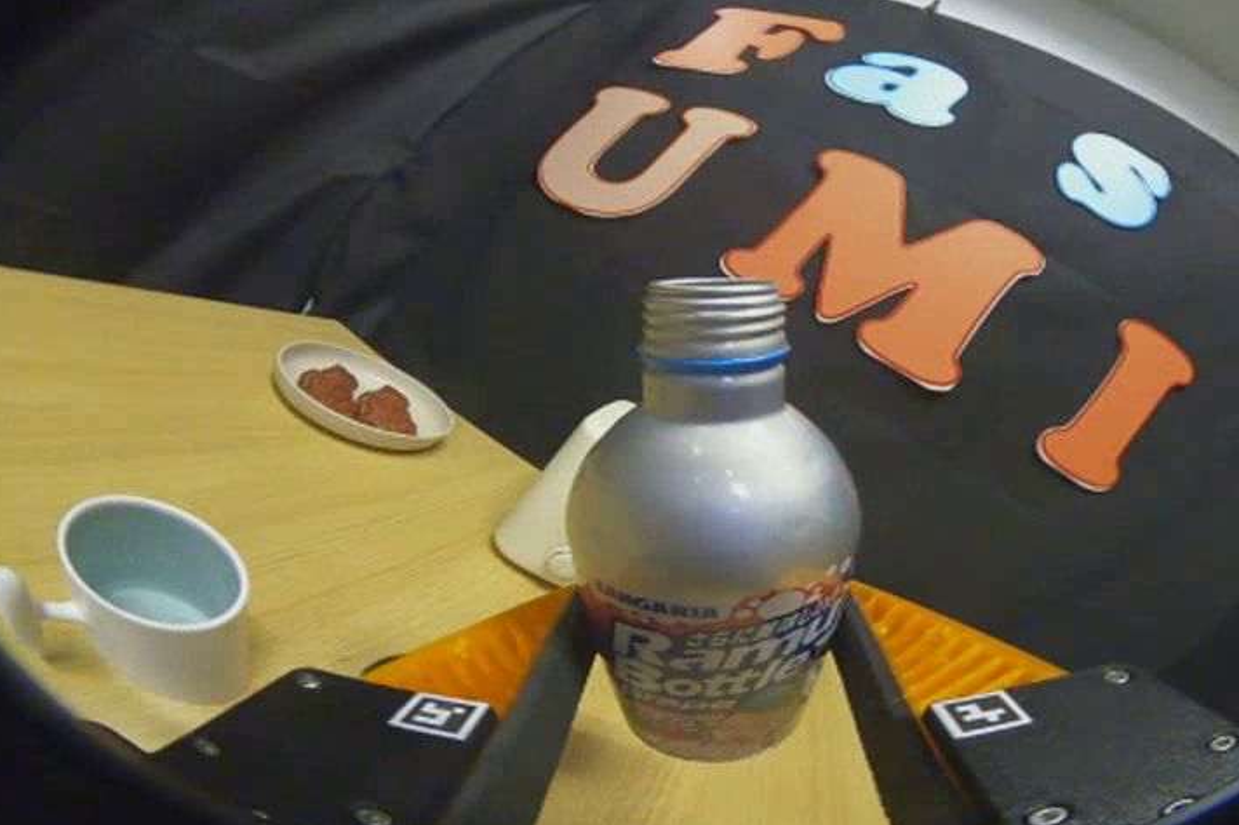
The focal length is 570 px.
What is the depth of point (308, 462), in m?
0.363
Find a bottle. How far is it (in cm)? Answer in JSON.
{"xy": [710, 500], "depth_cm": 10.2}
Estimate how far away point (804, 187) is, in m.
0.664
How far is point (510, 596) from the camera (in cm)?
38.5
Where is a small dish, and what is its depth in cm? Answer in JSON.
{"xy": [301, 357], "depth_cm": 46.8}
